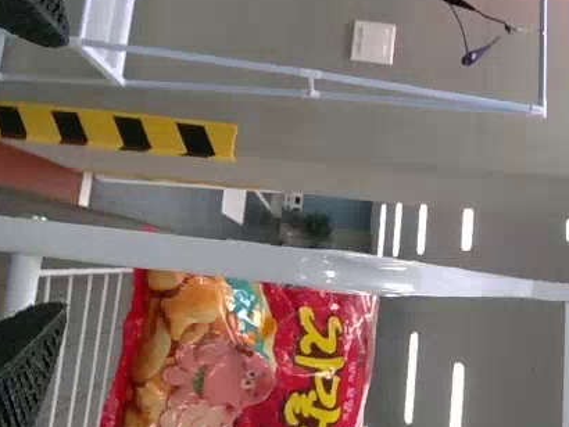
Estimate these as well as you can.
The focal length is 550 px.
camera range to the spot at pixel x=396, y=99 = 135 cm.
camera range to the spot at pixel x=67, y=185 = 189 cm.
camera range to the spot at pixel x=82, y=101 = 151 cm.
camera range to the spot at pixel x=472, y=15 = 144 cm.
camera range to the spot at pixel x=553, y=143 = 151 cm.
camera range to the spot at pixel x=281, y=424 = 44 cm.
